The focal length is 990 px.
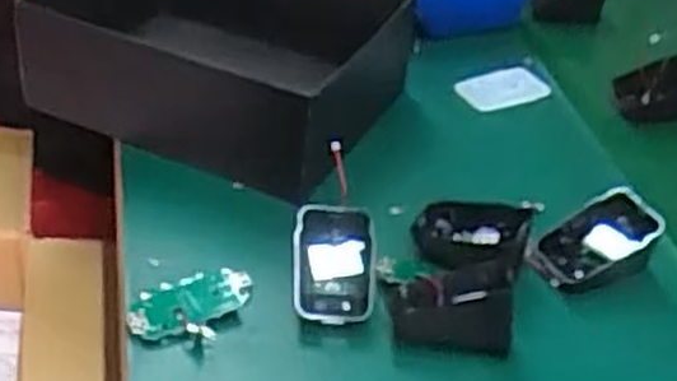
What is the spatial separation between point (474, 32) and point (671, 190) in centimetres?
20.4

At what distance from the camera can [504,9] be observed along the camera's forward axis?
82.3 cm

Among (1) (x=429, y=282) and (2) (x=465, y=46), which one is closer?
(1) (x=429, y=282)

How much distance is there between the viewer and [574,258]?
24.20 inches

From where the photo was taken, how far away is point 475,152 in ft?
2.563

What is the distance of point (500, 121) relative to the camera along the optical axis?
76.8 cm

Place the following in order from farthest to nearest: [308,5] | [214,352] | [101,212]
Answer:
[101,212] > [308,5] > [214,352]

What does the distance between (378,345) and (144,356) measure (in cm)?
12.9

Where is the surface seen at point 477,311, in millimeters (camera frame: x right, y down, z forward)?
(75, 66, 544)

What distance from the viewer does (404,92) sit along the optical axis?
773 mm

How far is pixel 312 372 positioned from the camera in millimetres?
542

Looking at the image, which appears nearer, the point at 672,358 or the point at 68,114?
the point at 672,358

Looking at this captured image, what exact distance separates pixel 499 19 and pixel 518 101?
0.102 m

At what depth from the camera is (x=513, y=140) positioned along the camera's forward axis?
77.7 centimetres

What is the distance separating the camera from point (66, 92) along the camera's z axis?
65.7cm

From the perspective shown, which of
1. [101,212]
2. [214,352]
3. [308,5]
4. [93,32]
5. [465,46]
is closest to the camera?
[214,352]

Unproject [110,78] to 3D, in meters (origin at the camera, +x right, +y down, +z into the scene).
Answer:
(-0.149, -0.073, 0.638)

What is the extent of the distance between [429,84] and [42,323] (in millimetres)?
366

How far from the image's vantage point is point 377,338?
21.87 inches

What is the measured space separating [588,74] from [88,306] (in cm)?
47.8

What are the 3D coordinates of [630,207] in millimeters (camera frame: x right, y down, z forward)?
(179, 10, 616)

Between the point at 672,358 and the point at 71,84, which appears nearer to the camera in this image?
the point at 672,358

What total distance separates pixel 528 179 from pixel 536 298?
21.0cm
